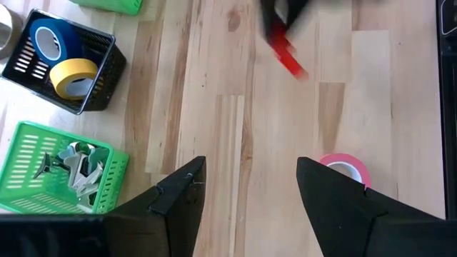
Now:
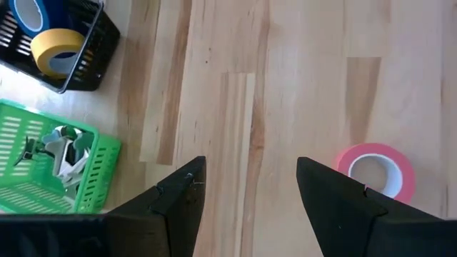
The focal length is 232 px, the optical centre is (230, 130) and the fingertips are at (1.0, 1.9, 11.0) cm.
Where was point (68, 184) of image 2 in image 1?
[81, 194]
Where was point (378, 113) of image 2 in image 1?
[344, 128]
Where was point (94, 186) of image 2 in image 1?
[107, 195]
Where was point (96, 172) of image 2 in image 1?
[109, 182]
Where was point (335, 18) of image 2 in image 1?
[309, 50]
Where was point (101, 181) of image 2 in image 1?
[113, 190]
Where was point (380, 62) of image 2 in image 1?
[344, 87]
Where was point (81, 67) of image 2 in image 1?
[94, 91]
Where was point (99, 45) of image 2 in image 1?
[109, 72]
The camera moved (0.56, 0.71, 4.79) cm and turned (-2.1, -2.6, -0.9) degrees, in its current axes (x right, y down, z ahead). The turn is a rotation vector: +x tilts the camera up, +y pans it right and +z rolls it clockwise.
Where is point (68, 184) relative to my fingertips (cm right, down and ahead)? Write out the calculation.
In image 1: (81, 194)
Lens distortion: small
Corrected for the turn = (81, 194) rotated by (2.1, 2.6, 0.9) degrees = (96, 181)
Shift in x = 96 - 68 = 28 px
Pixels from centre = 96 - 230 = -134 px
Depth = (focal length * move right - pixels from centre * move ahead) / shift = (232 * 0.56 - (-134) * 4.79) / 28 = (129.92 - (-641.86)) / 28 = 771.78 / 28 = 27.6 cm
Right of the camera ≈ -19.5 cm
Down from the camera ≈ 6.5 cm
Offset = (right, down, depth) - fingertips = (-19.5, 6.5, 27.6) - (1.0, 1.9, 11.0) = (-20.5, 4.6, 16.6) cm
Would closing now pinch that exact spot? no
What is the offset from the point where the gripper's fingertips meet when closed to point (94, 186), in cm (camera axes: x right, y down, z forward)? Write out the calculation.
In image 1: (107, 195)
Lens distortion: small
Corrected for the turn = (107, 195) rotated by (2.1, 2.6, 0.9) degrees = (120, 183)
Shift in x = 120 - 94 = 26 px
Pixels from centre = 120 - 230 = -110 px
Depth = (focal length * move right - pixels from centre * move ahead) / shift = (232 * 0.56 - (-110) * 4.79) / 26 = (129.92 - (-526.9)) / 26 = 656.82 / 26 = 25.3 cm
Right of the camera = (x - centre x) * depth / focal length = (94 - 230) * 25.3 / 232 = -14.8 cm
Down from the camera = (y - centre y) * depth / focal length = (186 - 130) * 25.3 / 232 = 6.1 cm
Offset = (right, down, depth) - fingertips = (-14.8, 6.1, 25.3) - (1.0, 1.9, 11.0) = (-15.8, 4.2, 14.3) cm
Would closing now pinch that exact spot? no
